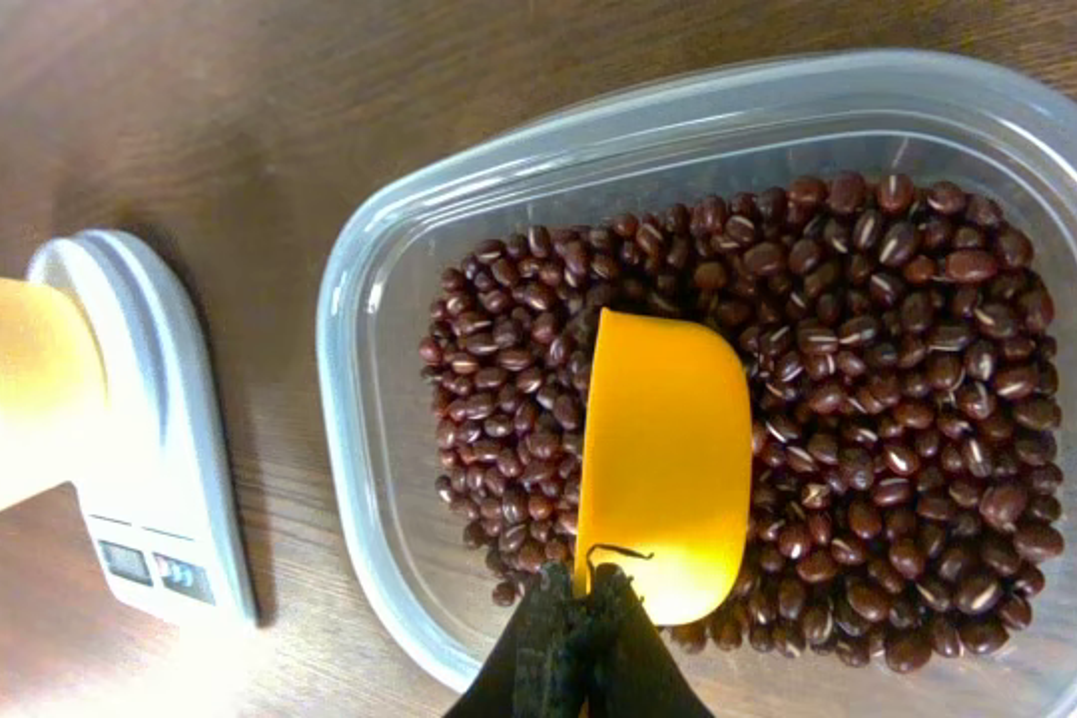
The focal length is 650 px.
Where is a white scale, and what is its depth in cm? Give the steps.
Position in the image: (162, 527)
Edge pixels: (98, 232), (188, 623)
Apparent size = sqrt((188 - 98)^2 + (623 - 232)^2) = 401 px
Physical size: about 21.5 cm
Distance from the camera = focal length * physical size / apparent size = 650 * 21.5 / 401 = 34.9 cm
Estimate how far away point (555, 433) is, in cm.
15.3
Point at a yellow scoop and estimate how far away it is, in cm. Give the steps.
Position in the image: (667, 415)
Edge pixels: (582, 462), (747, 475)
Apparent size = sqrt((747 - 582)^2 + (475 - 462)^2) = 166 px
Physical size: about 3.0 cm
Distance from the camera = focal length * physical size / apparent size = 650 * 3.0 / 166 = 11.7 cm
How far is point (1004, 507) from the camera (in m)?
0.112
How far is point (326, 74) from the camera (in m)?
0.258
